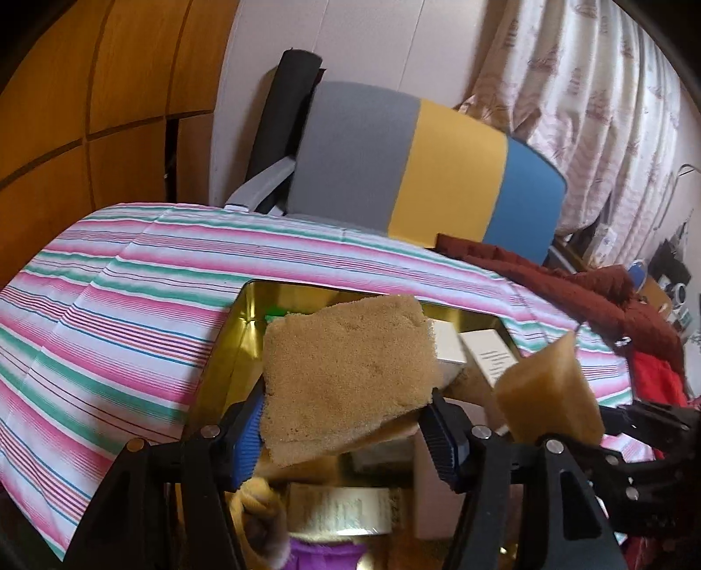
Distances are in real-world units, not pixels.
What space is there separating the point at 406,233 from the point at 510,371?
0.88 m

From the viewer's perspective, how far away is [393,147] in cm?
80.0

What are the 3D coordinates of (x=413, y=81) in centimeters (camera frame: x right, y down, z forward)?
(28.9, -94.7, 81.3)

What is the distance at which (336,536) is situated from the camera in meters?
0.11

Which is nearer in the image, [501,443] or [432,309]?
[501,443]

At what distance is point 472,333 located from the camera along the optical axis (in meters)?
0.24

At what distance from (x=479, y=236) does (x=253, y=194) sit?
82.9cm

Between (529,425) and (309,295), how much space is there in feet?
0.68

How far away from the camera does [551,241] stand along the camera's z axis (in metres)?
0.92

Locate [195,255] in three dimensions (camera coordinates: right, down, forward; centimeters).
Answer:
(-20.4, -7.0, 32.3)

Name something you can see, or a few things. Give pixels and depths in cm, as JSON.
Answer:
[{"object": "coarse brown sponge", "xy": [350, 373], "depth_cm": 10.0}, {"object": "yellow sponge", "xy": [547, 390], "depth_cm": 10.2}, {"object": "gold tin", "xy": [238, 350], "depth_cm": 22.9}, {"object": "red-brown garment", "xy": [569, 285], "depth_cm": 43.8}, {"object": "tape roll", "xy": [337, 508], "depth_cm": 11.9}]

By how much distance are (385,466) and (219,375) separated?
13.2 centimetres

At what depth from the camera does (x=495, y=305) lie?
0.39 meters

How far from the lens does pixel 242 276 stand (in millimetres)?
311

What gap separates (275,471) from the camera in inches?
4.98

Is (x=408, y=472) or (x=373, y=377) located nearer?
(x=373, y=377)

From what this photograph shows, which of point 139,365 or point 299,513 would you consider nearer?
point 299,513

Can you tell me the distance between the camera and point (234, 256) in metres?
0.34
